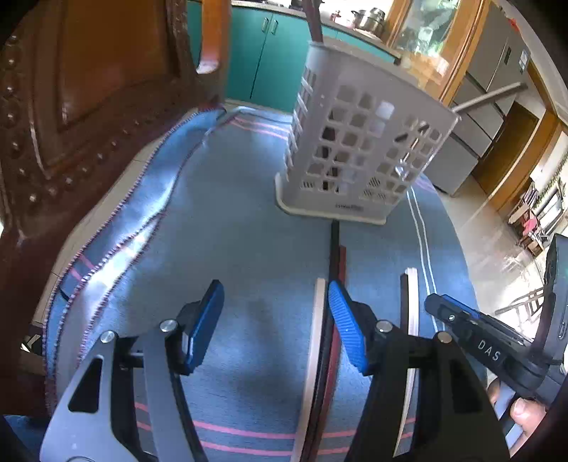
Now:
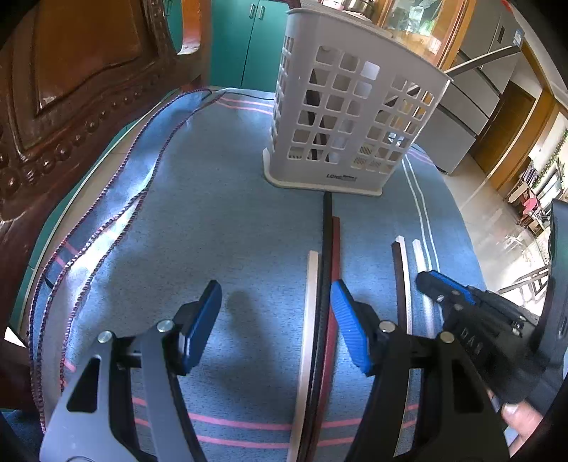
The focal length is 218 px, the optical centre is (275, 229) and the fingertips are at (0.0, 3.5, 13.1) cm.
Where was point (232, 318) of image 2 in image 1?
[243, 334]
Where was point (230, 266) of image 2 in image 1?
[243, 288]
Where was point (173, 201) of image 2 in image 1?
[190, 223]
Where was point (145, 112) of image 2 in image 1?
[163, 129]
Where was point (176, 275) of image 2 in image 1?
[193, 294]
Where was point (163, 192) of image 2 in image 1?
[180, 213]
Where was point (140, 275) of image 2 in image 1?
[158, 293]
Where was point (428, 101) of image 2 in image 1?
[435, 138]
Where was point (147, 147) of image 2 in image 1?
[164, 164]
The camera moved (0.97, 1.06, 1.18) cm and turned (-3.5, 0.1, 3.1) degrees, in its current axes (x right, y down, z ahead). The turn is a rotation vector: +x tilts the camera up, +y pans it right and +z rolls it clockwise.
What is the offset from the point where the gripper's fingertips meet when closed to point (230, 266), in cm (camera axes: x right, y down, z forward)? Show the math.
Match in image 1: (243, 288)
Lens distortion: small
With the camera's turn undone = (243, 288) rotated by (3.5, -0.1, -3.1) degrees = (246, 276)
Shift in x = 246 - 230 = 16 px
Pixels from centre = 246 - 275 = -29 px
Depth = (focal length * move right - pixels from centre * move ahead) / shift = (218 * 0.97 - (-29) * 1.18) / 16 = (211.46 - (-34.22)) / 16 = 245.68 / 16 = 15.4 cm
Right of the camera = (x - centre x) * depth / focal length = (230 - 275) * 15.4 / 218 = -3.2 cm
Down from the camera = (y - centre y) * depth / focal length = (266 - 229) * 15.4 / 218 = 2.6 cm
Offset = (right, down, depth) - fingertips = (-3.2, 2.6, 15.4) - (0.0, 3.5, 13.1) = (-3.2, -0.9, 2.3) cm
Between the fingers? no
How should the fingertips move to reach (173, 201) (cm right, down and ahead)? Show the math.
Match in image 1: (190, 223)
Lens distortion: too large to triangulate
Depth by eye: about 15.8 cm
Right of the camera: about -8.0 cm
Down from the camera: about -2.2 cm
Offset = (right, down, depth) - fingertips = (-8.0, -2.2, 15.8) - (0.0, 3.5, 13.1) = (-8.0, -5.7, 2.7) cm
Between the fingers? no
